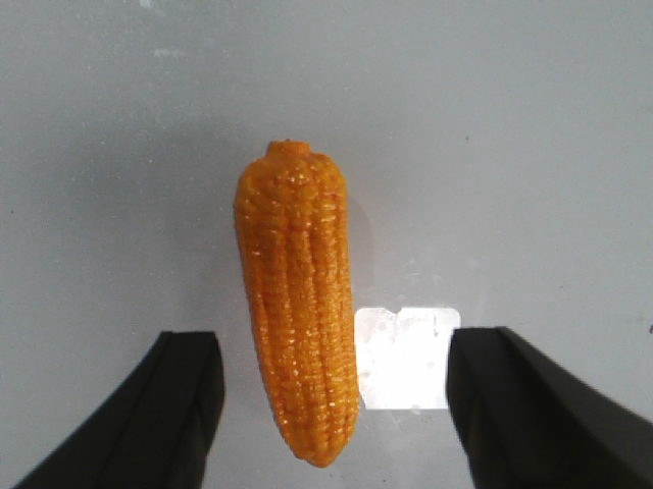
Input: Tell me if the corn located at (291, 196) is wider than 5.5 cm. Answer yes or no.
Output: no
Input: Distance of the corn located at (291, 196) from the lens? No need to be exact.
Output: About 18 cm from the camera.
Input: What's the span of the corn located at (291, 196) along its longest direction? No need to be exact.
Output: That's around 13 cm.
